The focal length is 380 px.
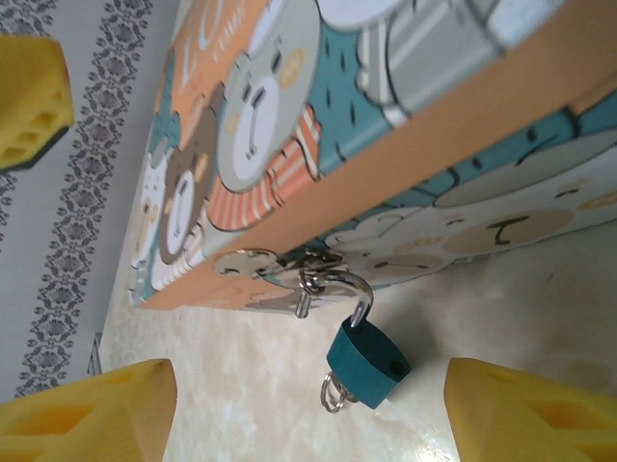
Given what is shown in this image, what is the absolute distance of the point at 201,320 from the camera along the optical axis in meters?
0.28

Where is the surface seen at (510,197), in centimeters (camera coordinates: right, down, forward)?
(3.7, -0.7, 7.0)

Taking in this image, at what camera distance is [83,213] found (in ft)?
2.18

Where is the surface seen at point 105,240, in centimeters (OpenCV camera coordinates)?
(-37.1, 0.9, 68.9)

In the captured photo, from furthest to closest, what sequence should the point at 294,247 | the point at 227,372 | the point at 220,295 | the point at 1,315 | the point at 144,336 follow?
the point at 1,315 → the point at 144,336 → the point at 227,372 → the point at 220,295 → the point at 294,247

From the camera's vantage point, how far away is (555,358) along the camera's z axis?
9.1 cm

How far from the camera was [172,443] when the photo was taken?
286 mm

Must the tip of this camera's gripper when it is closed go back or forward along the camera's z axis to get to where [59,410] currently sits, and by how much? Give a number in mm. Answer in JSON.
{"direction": "back", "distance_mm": 23}

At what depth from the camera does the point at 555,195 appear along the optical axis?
0.07m

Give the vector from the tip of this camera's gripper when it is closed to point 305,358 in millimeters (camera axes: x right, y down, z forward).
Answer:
(-2, 21, 78)

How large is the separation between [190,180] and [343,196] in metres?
0.06

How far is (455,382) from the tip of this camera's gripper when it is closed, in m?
0.03

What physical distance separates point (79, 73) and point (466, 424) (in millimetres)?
759

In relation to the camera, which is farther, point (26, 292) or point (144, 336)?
point (26, 292)

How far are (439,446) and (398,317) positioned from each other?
0.04 meters

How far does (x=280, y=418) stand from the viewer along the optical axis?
0.18m

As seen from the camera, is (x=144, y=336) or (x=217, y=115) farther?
(x=144, y=336)

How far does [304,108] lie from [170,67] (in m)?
0.14

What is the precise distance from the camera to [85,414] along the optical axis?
7.0 cm

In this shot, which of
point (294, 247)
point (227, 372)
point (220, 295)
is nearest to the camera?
point (294, 247)

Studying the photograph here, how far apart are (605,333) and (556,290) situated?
0.044 ft

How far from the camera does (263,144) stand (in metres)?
0.07

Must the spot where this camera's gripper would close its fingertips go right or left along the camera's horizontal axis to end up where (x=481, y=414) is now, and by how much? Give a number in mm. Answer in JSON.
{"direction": "right", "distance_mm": 35}

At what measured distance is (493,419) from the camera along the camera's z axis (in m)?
0.07

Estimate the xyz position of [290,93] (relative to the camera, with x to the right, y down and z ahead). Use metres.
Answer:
(-0.003, -0.026, 0.070)

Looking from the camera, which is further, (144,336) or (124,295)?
(124,295)

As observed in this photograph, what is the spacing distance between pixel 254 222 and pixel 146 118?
2.347 ft
